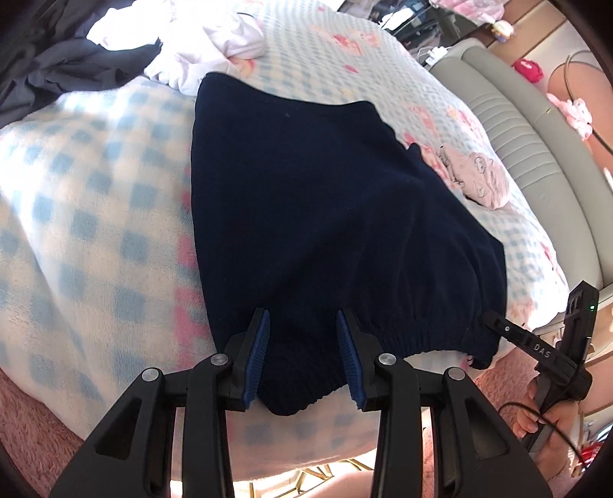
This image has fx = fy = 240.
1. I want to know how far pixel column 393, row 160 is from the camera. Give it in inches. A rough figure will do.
8 inches
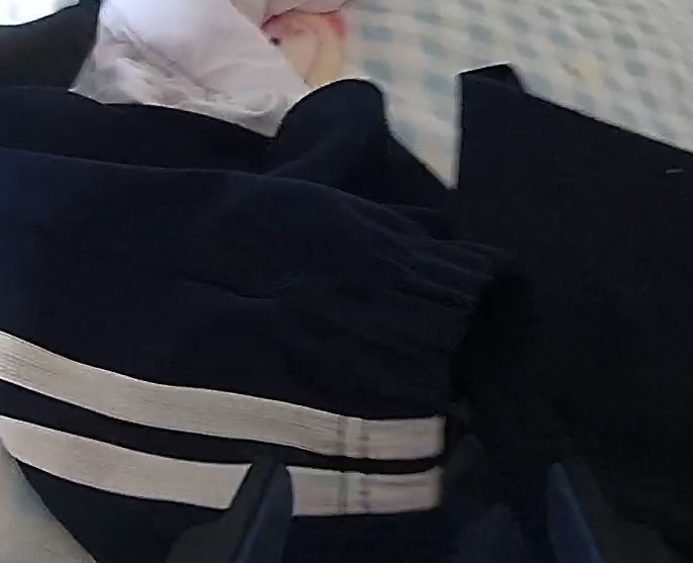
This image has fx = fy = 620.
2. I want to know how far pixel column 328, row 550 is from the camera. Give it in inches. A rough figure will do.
5 inches
